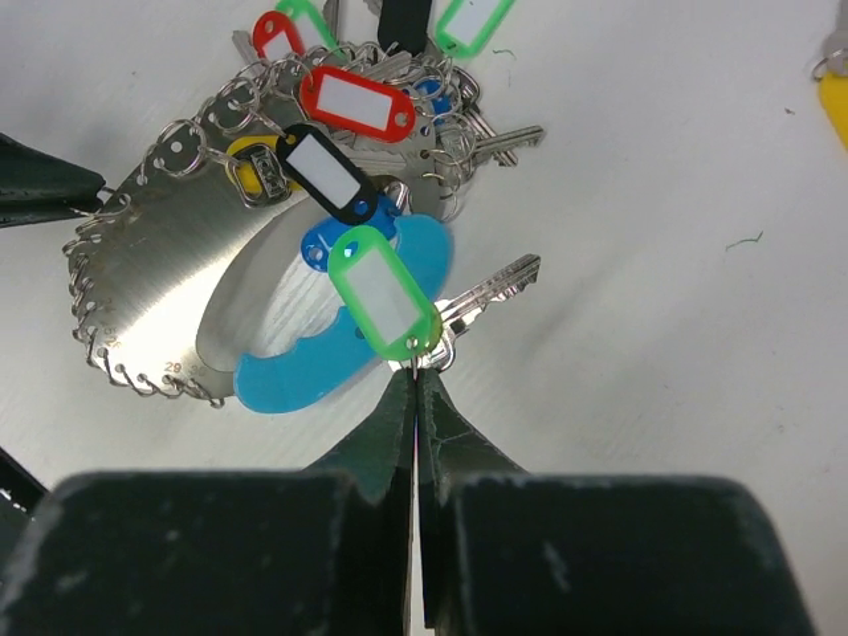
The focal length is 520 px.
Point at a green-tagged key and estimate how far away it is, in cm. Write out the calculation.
Location: (384, 297)
Edge pixels: (352, 316), (411, 275)
Apparent span = sqrt((411 - 352)^2 + (316 - 275)^2) = 72 px
True span ≈ 2.2 cm
Depth = focal length * true span / apparent span = 520 * 2.2 / 72 = 15.9 cm
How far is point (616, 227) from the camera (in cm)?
22.8
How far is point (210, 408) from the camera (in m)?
0.250
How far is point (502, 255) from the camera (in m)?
0.234
